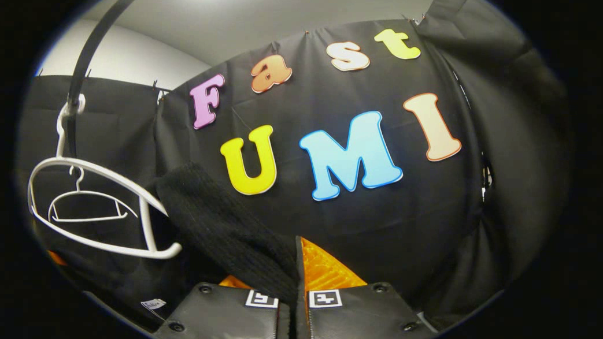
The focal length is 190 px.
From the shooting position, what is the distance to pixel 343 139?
0.65 meters

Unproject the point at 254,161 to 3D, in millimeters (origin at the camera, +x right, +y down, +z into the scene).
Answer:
(-197, -37, 753)

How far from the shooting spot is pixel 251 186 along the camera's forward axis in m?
0.74

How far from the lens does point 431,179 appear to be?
533 millimetres

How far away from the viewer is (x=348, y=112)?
657 mm

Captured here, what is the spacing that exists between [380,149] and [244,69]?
2.791 ft

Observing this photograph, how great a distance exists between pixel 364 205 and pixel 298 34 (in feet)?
3.46

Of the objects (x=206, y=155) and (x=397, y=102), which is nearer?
(x=397, y=102)

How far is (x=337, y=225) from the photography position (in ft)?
2.05

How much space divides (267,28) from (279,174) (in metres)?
2.33

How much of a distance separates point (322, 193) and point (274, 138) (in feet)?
1.03

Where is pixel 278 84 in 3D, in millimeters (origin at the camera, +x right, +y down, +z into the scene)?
(-103, -454, 779)

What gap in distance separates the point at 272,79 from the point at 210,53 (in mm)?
2146

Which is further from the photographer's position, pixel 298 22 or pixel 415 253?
pixel 298 22

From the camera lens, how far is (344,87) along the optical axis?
0.68 m

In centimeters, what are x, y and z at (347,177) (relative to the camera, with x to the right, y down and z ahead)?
(16.2, 3.1, 63.2)

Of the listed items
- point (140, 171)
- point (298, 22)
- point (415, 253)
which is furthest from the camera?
point (298, 22)

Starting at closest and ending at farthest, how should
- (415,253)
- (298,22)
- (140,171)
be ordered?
(415,253) < (140,171) < (298,22)

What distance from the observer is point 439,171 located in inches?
20.57

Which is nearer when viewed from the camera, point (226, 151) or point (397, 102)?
point (397, 102)

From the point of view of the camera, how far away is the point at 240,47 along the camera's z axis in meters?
1.94

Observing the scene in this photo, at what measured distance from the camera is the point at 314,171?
0.67m

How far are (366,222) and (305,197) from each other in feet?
0.81
